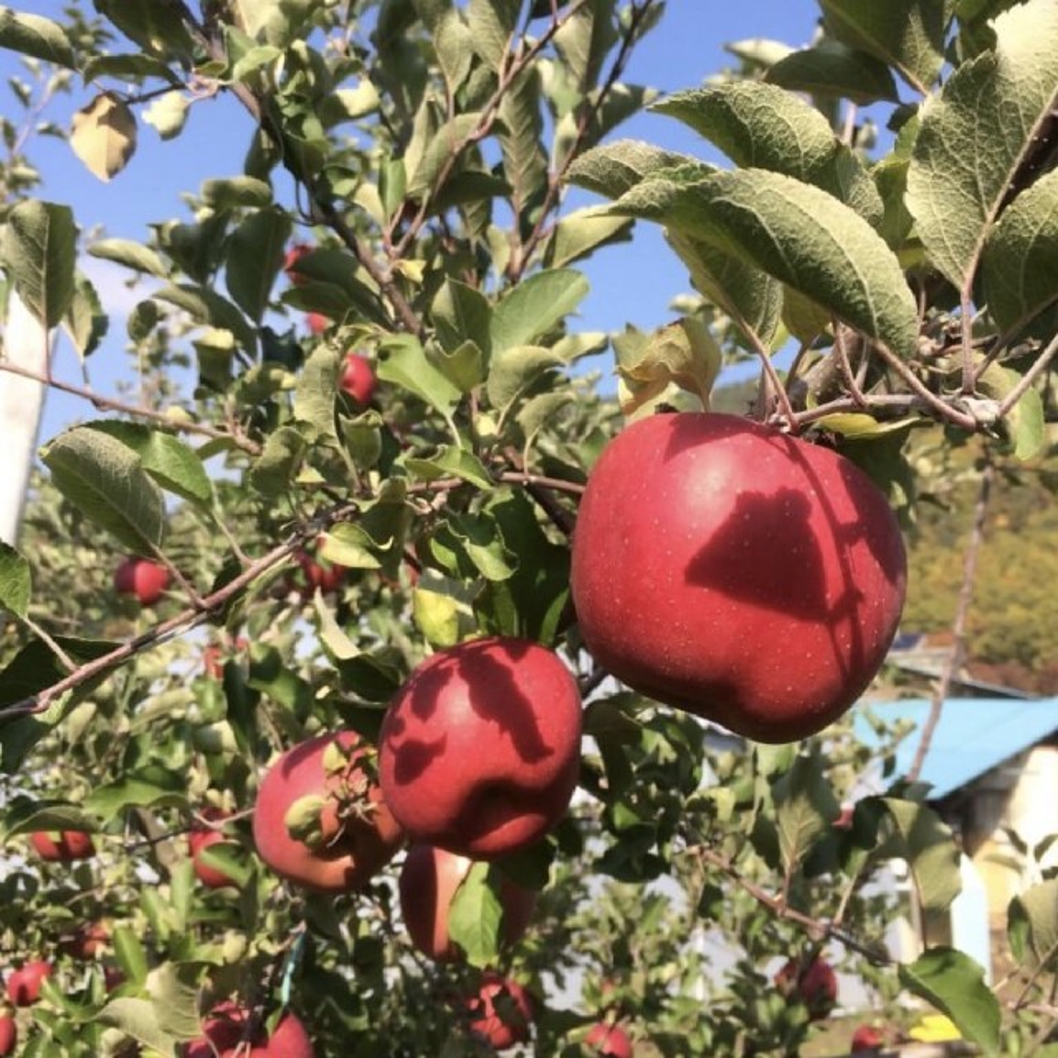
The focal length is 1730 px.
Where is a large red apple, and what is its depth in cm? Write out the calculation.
Pixel: (738, 572)
Endpoints: (592, 473), (876, 668)
Size in pixels = √((876 − 592)² + (668 − 473)²) = 345 px
Physical size ≈ 8.8 cm
Depth = focal length × physical size ÷ size in pixels = 1730 × 8.8 ÷ 345 = 44.1 cm
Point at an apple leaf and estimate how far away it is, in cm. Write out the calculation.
Pixel: (789, 242)
Endpoints: (653, 176), (915, 308)
Size in pixels = √((915 − 653)² + (308 − 176)²) = 293 px
Physical size ≈ 6.2 cm
Depth = focal length × physical size ÷ size in pixels = 1730 × 6.2 ÷ 293 = 36.6 cm
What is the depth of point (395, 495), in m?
0.530
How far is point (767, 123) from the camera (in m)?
0.388
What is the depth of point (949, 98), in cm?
38.1
